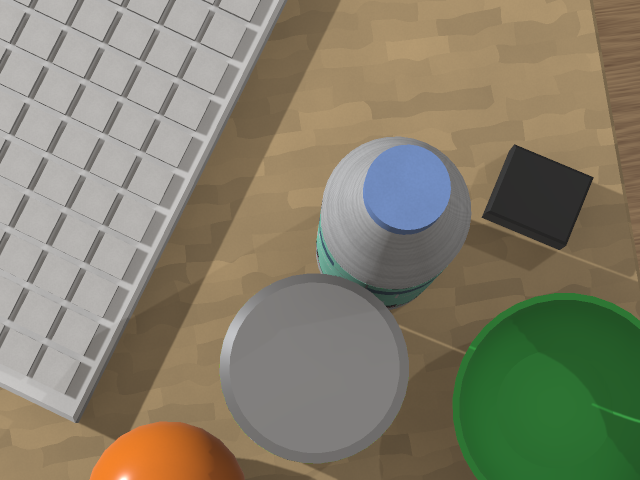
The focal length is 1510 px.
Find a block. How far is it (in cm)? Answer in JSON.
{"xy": [537, 197], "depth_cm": 68.5}
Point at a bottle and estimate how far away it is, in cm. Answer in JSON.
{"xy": [392, 218], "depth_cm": 52.1}
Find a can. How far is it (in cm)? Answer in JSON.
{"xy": [314, 368], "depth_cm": 58.3}
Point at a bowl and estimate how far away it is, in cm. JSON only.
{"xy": [552, 392], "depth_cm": 69.0}
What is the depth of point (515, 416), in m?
0.688
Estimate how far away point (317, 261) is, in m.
0.695
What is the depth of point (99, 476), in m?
0.635
